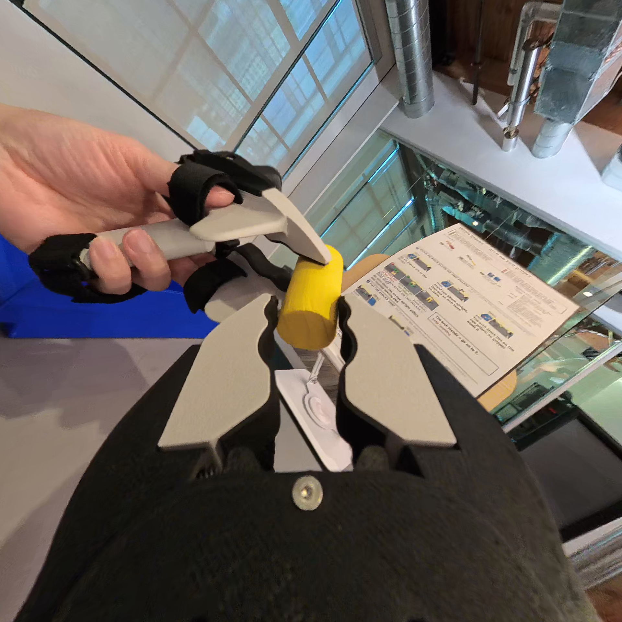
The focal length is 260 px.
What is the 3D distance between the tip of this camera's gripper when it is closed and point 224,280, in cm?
7.0

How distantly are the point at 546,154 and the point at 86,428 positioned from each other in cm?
338.4

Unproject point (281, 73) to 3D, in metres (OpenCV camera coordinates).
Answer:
(-0.292, -2.341, 2.571)

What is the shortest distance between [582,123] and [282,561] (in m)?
3.587

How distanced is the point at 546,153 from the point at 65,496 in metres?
3.386

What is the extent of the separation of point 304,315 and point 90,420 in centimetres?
27.4

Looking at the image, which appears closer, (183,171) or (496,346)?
(183,171)

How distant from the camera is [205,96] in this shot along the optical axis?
7.694ft

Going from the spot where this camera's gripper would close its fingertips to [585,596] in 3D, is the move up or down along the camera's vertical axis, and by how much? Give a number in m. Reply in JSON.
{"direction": "down", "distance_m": 0.052}

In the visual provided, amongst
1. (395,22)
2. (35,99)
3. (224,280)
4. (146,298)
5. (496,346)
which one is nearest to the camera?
(224,280)

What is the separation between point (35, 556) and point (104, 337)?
0.714ft

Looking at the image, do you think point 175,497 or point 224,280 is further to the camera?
point 224,280

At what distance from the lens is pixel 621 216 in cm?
201.5

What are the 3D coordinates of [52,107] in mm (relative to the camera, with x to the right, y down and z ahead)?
(-1815, -1431, 1834)

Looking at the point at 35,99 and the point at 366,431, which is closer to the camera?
the point at 366,431

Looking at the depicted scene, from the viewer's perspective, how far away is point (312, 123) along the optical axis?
122.52 inches

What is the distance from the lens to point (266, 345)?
99 mm

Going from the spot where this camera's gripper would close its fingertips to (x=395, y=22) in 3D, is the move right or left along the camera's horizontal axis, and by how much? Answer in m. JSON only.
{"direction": "right", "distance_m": 0.710}

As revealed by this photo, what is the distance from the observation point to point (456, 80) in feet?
9.254

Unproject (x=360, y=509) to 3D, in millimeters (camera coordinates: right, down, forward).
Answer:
(9, 37, 48)

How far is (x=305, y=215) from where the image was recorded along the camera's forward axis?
3347 mm

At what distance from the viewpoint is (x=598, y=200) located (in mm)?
2096

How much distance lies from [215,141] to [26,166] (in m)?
3.101

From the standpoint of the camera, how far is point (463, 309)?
0.467m

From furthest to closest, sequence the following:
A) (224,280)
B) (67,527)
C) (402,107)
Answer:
1. (402,107)
2. (224,280)
3. (67,527)

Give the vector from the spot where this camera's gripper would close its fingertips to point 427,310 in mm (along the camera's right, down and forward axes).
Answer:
(213, 6, 330)

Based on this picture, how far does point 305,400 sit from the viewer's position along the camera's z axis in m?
0.549
